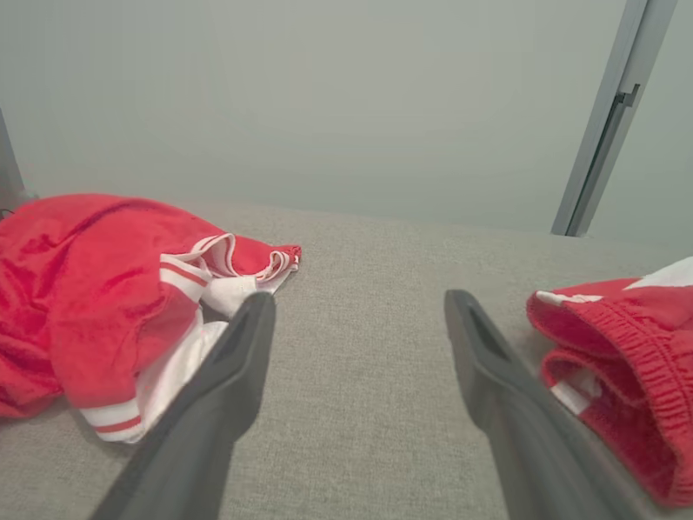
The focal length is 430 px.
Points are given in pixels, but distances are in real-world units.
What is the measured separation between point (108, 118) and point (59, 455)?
61.1cm

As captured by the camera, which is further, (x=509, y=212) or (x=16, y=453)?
(x=509, y=212)

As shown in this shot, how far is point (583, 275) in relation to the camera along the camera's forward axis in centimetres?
37.9

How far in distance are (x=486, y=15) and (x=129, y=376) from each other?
1.967 feet

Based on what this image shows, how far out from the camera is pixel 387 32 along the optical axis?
1.923 ft

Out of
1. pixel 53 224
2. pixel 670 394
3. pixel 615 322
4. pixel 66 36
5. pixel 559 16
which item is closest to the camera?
pixel 670 394

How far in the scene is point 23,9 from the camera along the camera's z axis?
1.962 ft

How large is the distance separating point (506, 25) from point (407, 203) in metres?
0.296

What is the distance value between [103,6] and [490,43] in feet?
1.775

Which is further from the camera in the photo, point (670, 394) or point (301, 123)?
point (301, 123)

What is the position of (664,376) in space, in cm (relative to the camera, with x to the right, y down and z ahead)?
(14.3, 5.2, 18.7)

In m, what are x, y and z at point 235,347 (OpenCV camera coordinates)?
(-0.022, 0.017, 0.088)

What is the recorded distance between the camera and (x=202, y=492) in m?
0.067

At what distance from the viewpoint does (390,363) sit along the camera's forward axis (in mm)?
272

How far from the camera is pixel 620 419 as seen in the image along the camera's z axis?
0.725 feet

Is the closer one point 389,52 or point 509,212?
point 389,52

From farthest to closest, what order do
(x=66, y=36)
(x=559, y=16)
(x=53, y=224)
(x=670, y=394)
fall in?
(x=66, y=36) → (x=559, y=16) → (x=53, y=224) → (x=670, y=394)

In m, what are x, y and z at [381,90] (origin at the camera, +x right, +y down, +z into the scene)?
(0.052, -0.249, 0.626)

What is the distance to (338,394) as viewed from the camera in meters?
0.250

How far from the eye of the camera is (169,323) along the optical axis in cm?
22.7

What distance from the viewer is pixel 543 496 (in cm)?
6.1

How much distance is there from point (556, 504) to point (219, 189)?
0.731 metres

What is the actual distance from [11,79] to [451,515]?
818 mm
